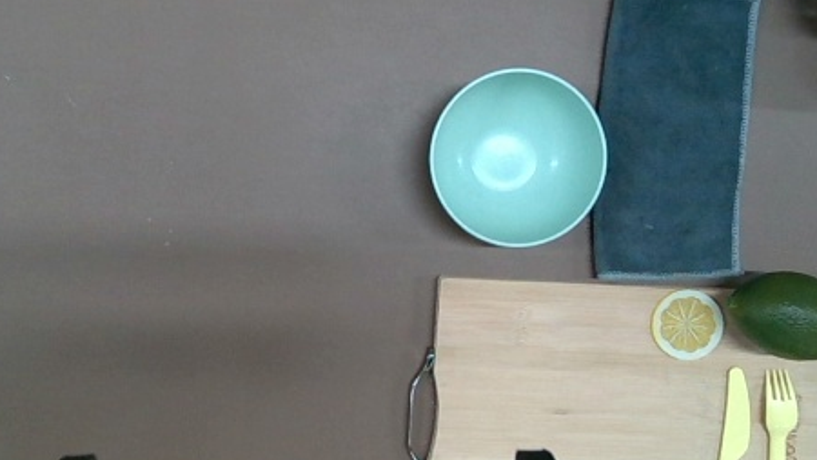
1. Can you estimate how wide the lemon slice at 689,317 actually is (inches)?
Around 2.3 in, I'd say.
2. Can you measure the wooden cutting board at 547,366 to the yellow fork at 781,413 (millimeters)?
roughly 198 mm
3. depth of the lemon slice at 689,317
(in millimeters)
About 571 mm from the camera.
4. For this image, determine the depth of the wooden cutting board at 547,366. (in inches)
The camera is 22.6 in from the wooden cutting board at 547,366.
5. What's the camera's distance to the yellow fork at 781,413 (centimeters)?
I'd estimate 57.3 cm.
